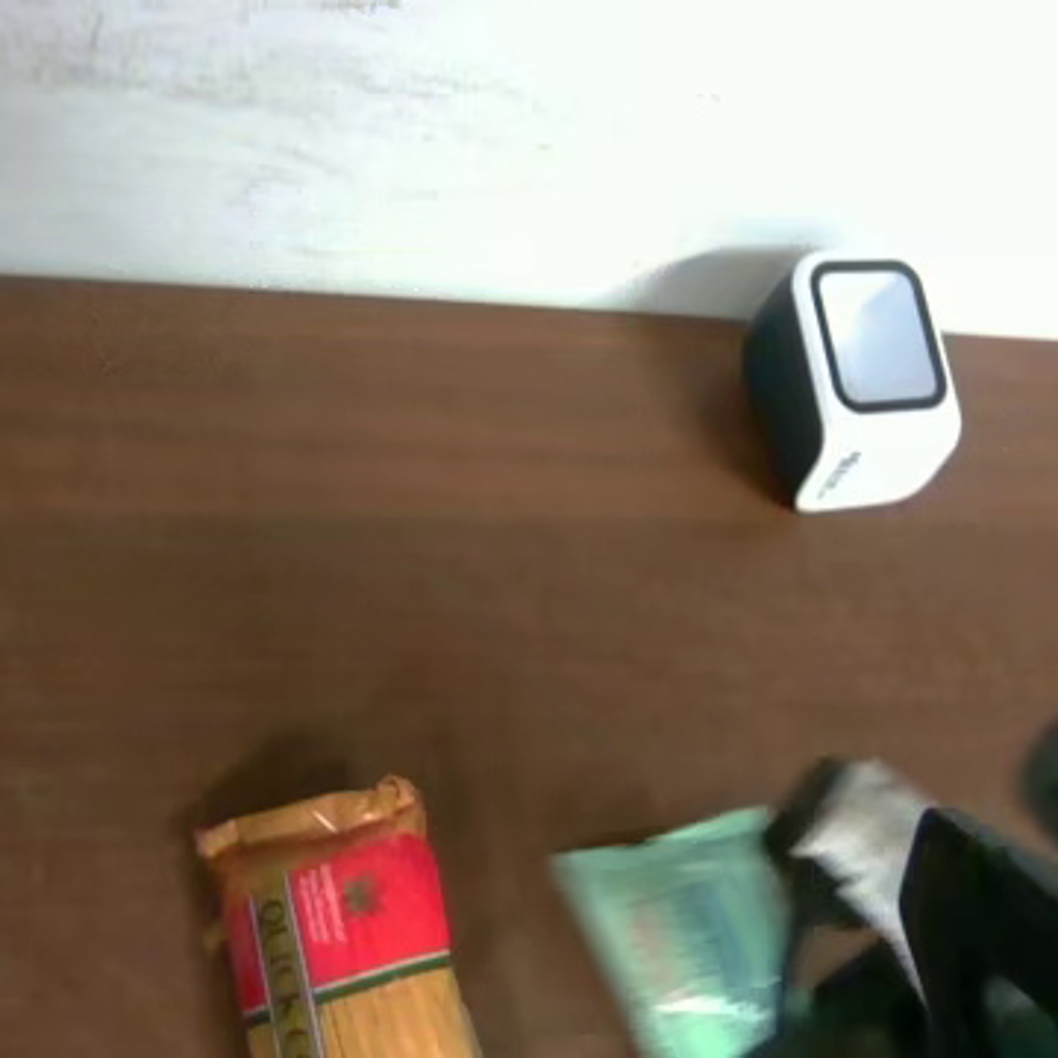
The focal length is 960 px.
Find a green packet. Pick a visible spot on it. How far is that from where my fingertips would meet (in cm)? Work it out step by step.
Where the fingertips would meet: at (432, 870), depth: about 9.5 cm
Green packet: at (677, 897), depth: about 39.3 cm
Ahead = object depth - fingertip depth = 39.3 - 9.5 = 29.8 cm
Right of the fingertips: about 9.8 cm
Down from the fingertips: about 11.7 cm
Total distance = sqrt(ahead^2 + right^2 + down^2) = sqrt(29.8^2 + 9.8^2 + 11.7^2) = 33.5 cm
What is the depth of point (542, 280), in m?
0.566
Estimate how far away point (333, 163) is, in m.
0.478
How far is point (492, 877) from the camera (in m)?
0.402
